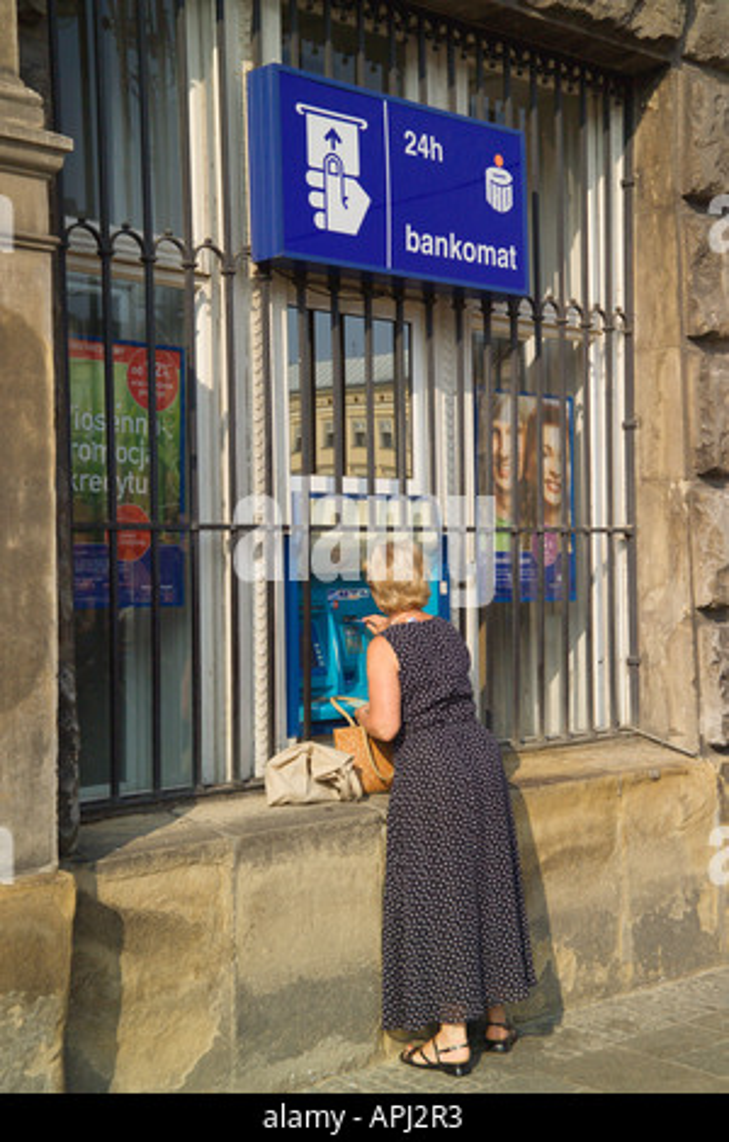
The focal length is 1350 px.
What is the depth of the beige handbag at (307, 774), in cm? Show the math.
Opposite edges: (264, 784), (358, 776)
Physical size ~ 32.3 cm
Size in pixels = sqrt((358 - 264)**2 + (784 - 776)**2) = 94 px
Depth = focal length * physical size / size in pixels = 1350 * 32.3 / 94 = 463.9 cm
